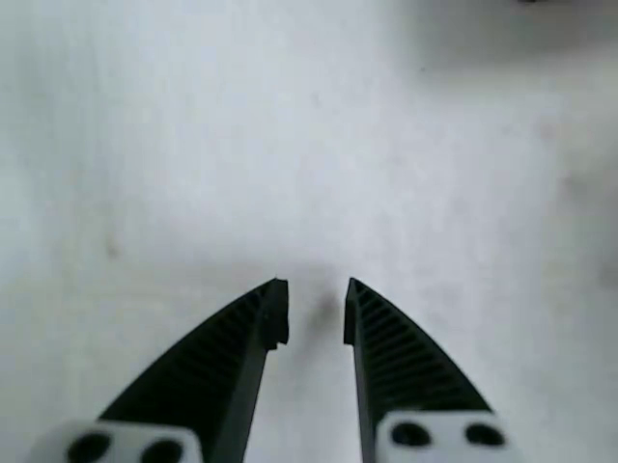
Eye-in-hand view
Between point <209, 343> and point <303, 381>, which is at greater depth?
point <303, 381>

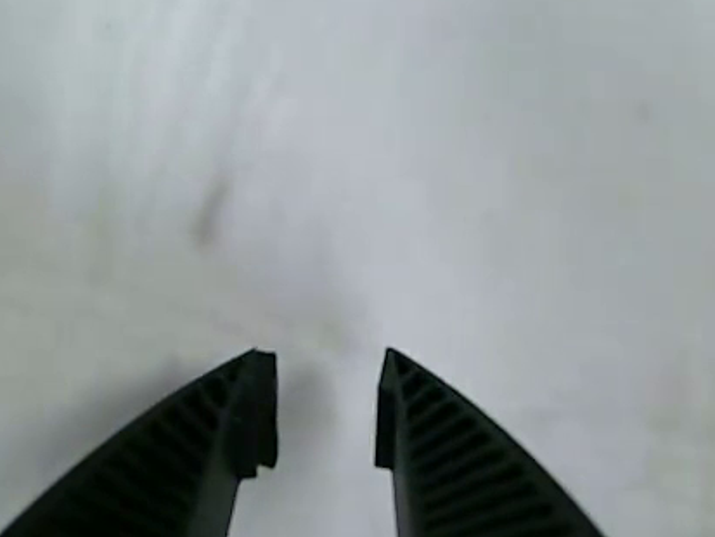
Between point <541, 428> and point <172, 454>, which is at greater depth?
point <541, 428>

